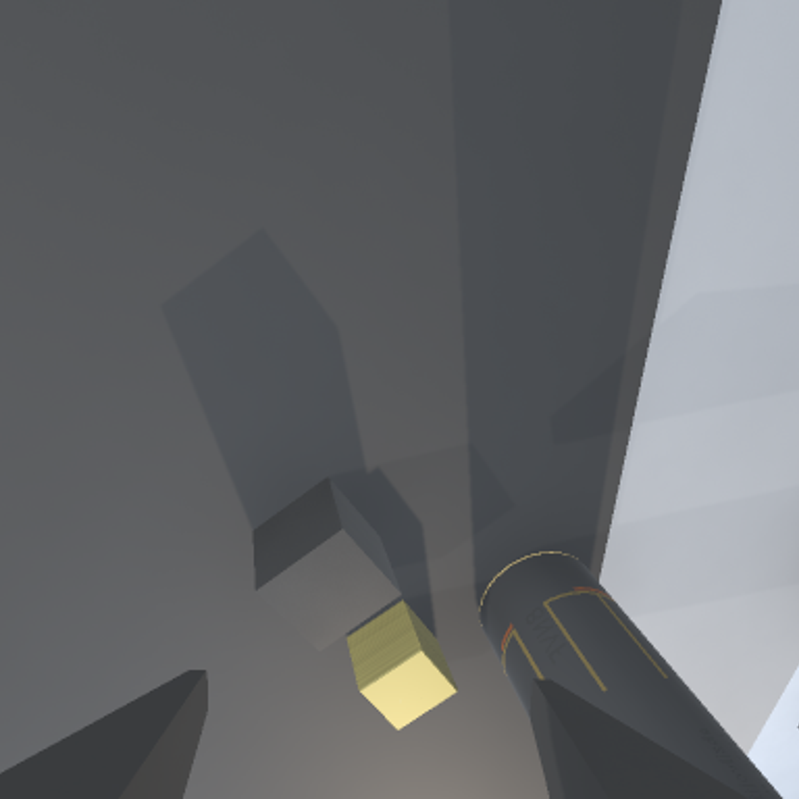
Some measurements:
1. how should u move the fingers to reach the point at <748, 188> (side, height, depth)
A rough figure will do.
5in right, then 5in up, then 4in forward.
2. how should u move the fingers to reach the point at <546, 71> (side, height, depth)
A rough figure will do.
2in right, then 6in up, then 3in forward.
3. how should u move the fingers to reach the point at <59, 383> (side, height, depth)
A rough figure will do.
4in left, then 3in up, then 2in forward.
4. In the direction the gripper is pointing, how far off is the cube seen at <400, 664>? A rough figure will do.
Around 3in.
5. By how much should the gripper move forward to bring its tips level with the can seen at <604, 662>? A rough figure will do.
Around 2in.
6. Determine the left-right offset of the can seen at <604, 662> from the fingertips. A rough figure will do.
3in right.
